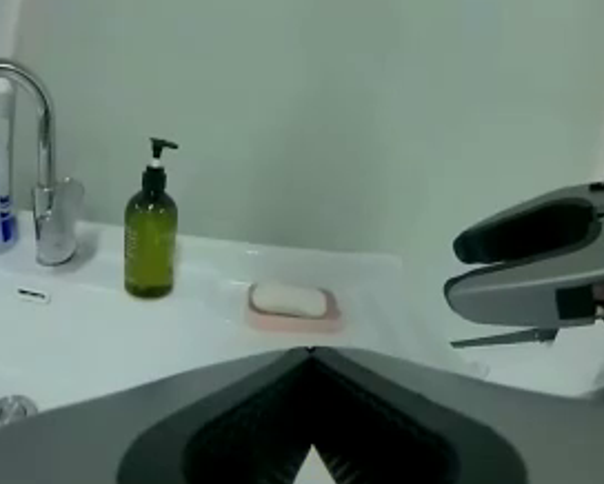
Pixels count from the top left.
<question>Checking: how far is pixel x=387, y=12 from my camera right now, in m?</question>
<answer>0.555</answer>
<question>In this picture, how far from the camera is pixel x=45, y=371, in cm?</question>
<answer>38.0</answer>
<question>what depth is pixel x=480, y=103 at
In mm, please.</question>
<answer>653</answer>
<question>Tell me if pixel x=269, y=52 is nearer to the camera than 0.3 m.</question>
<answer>no</answer>
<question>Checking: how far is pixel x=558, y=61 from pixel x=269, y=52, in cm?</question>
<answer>72.8</answer>
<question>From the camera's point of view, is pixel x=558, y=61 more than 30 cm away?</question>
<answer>yes</answer>
